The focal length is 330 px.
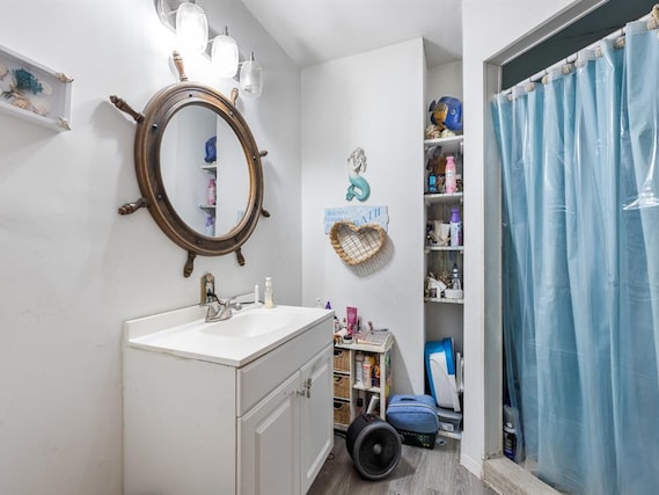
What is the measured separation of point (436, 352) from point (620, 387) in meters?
0.99

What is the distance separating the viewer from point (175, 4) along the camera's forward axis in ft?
4.37

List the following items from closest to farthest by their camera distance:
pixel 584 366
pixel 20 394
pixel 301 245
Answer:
pixel 20 394 < pixel 584 366 < pixel 301 245

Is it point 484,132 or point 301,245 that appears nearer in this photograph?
point 484,132

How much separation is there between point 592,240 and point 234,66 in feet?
5.47

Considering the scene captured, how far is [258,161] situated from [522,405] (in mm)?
1815

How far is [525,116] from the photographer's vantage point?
59.0 inches

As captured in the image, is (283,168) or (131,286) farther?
(283,168)

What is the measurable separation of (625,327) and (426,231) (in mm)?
1181

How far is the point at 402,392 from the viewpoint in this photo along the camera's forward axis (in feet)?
7.08

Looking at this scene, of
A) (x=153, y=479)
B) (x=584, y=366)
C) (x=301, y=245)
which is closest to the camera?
(x=153, y=479)

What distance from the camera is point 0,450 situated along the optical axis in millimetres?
838

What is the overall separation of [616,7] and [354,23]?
1.30 m

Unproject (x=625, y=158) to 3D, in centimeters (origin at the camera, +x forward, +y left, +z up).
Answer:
(114, -103, 31)

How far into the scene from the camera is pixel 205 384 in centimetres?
98

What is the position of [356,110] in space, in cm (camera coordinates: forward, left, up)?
(231, -19, 97)

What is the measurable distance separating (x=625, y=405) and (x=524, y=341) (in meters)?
0.41

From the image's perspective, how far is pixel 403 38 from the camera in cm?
214

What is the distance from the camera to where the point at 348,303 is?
2296 millimetres

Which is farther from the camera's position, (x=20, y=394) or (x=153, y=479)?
(x=153, y=479)

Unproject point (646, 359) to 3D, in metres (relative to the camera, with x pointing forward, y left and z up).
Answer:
(1.10, -1.06, -0.38)

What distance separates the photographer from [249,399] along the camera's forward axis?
98 cm

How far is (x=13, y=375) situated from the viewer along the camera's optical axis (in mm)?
860
